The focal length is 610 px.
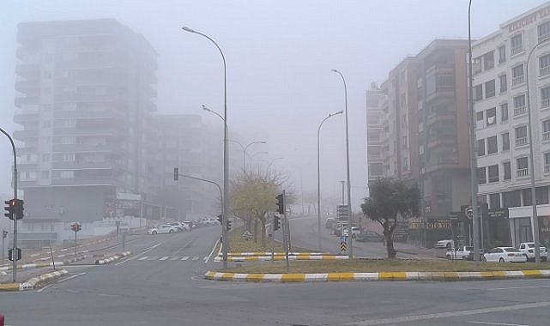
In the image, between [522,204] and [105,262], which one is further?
[522,204]

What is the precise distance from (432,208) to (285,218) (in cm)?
5006

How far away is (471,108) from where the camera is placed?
2886 cm

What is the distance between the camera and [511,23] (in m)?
58.2

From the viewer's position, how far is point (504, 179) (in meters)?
59.5

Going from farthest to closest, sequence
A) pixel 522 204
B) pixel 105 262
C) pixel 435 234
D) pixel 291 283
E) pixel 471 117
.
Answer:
1. pixel 435 234
2. pixel 522 204
3. pixel 105 262
4. pixel 471 117
5. pixel 291 283

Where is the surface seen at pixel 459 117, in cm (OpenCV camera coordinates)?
(2195, -546, 7225)

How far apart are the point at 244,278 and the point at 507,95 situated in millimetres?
42253

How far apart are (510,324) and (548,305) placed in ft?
12.9

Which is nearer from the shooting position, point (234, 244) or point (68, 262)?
point (68, 262)

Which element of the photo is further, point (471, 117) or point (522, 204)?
point (522, 204)

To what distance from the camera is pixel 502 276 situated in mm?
25141

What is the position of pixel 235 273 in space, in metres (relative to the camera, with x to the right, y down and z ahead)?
(-1.79, 5.00, 27.53)

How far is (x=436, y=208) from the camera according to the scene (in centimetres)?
7306

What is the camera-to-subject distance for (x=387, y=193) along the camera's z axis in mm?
31969

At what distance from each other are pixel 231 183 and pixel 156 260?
28682 mm

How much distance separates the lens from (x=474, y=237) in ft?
91.5

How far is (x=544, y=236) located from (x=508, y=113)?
1265 centimetres

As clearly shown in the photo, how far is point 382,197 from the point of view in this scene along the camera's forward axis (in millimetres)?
31938

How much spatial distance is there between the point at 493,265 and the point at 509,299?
12381 mm

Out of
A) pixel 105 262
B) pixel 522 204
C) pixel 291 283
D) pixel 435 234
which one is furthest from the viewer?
pixel 435 234

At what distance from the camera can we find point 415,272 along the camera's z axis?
2505cm

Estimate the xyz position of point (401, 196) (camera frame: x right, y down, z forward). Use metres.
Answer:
(6.61, 1.78, 31.84)
